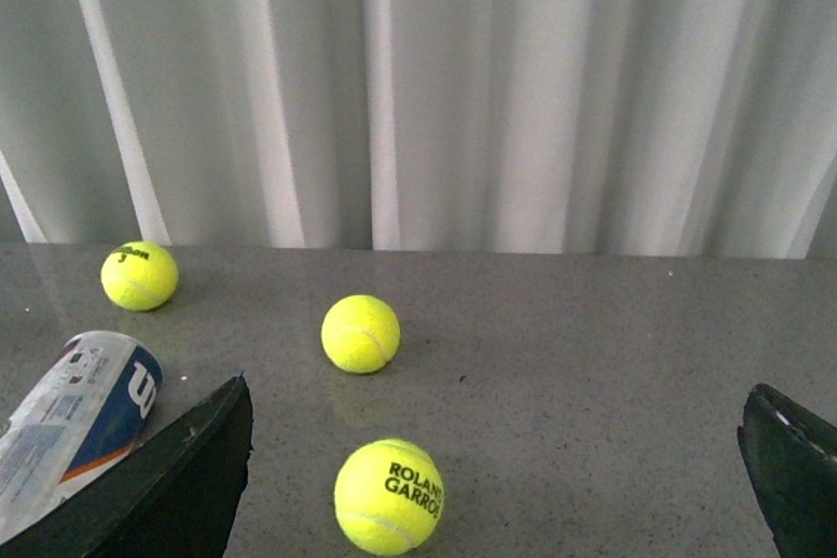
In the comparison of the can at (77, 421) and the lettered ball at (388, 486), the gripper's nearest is the lettered ball.
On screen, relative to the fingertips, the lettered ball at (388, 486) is lower.
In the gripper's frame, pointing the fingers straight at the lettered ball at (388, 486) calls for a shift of 3.7 cm left and 21.5 cm down.
